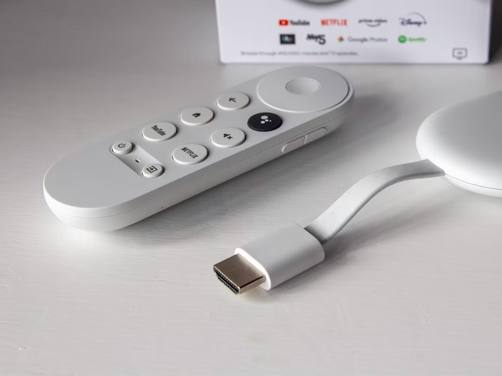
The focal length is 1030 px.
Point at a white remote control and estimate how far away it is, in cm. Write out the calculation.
Location: (194, 148)
Opposite edges: (50, 206), (351, 85)
Apparent size = √((351 − 50)² + (206 − 85)²) = 324 px
Actual size ≈ 10.3 cm
Depth = focal length × actual size / apparent size = 1030 × 10.3 / 324 = 32.7 cm
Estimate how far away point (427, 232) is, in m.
0.316
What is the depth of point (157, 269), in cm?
30.2
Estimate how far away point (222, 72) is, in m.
0.403
